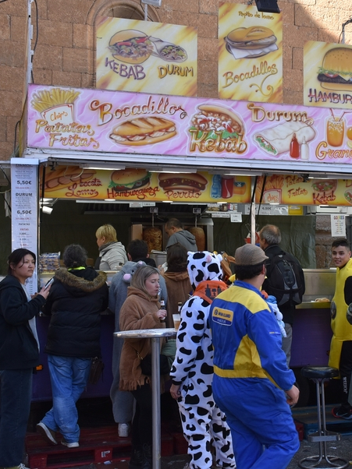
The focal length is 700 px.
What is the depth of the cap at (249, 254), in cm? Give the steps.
Opposite edges: (234, 259), (268, 257)
Physical span ≈ 21.3 cm
Span in the image = √((268 − 234)² + (259 − 257)²) = 34 px
Distance from the camera = focal length × physical span / span in the image = 700 × 21.3 / 34 = 438.5 cm
